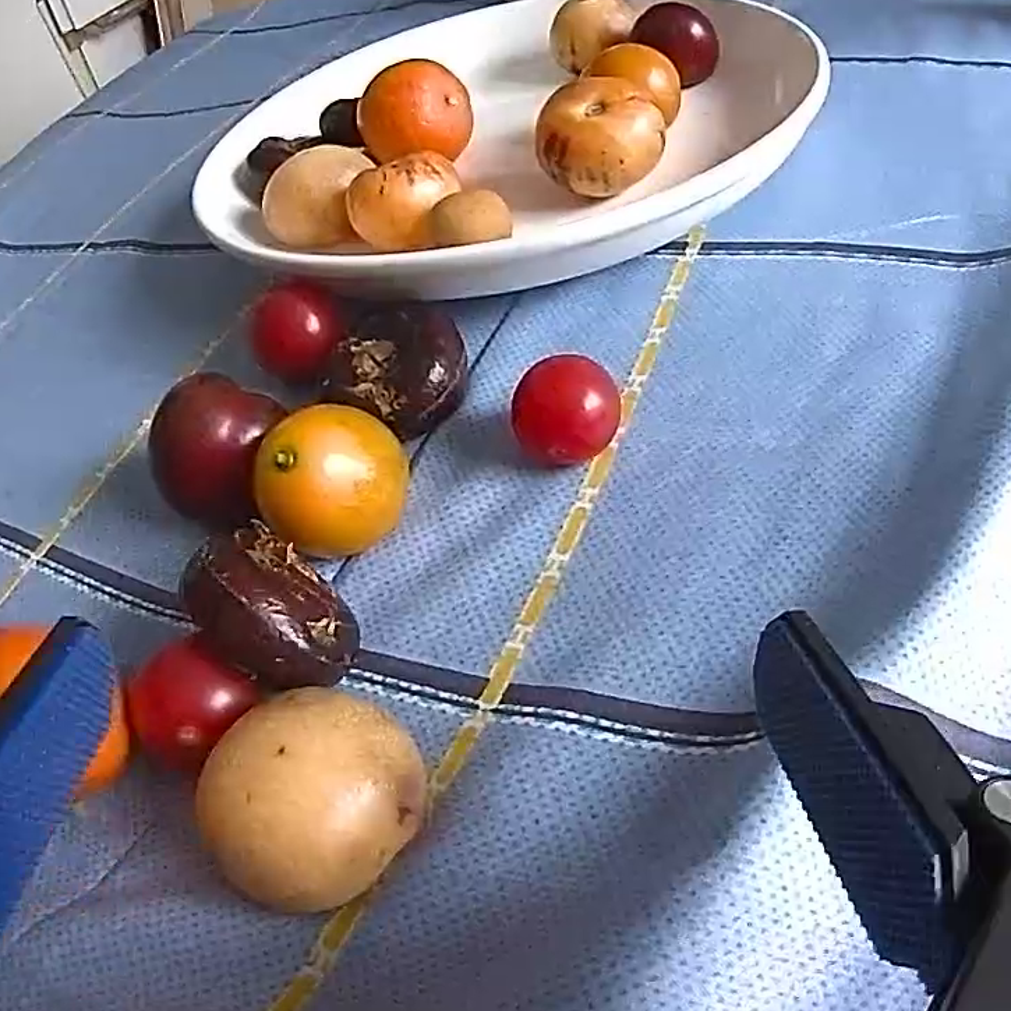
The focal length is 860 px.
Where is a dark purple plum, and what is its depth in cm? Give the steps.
Position in the image: (211, 446)
Opposite edges: (186, 517), (231, 379)
Apparent span = √((231 − 186)² + (517 − 379)²) = 145 px
True span ≈ 3.9 cm
Depth = focal length × true span / apparent span = 860 × 3.9 / 145 = 23.1 cm
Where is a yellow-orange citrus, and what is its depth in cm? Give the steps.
Position in the image: (332, 479)
Opposite edges: (253, 464), (406, 497)
Apparent span = √((406 − 253)² + (497 − 464)²) = 157 px
True span ≈ 3.7 cm
Depth = focal length × true span / apparent span = 860 × 3.7 / 157 = 20.3 cm
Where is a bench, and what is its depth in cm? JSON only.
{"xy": [992, 416], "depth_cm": 17.8}
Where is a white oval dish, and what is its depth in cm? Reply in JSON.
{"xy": [769, 137], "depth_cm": 23.5}
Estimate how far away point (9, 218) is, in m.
0.49
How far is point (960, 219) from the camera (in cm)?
24.3
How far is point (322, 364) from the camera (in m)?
0.24
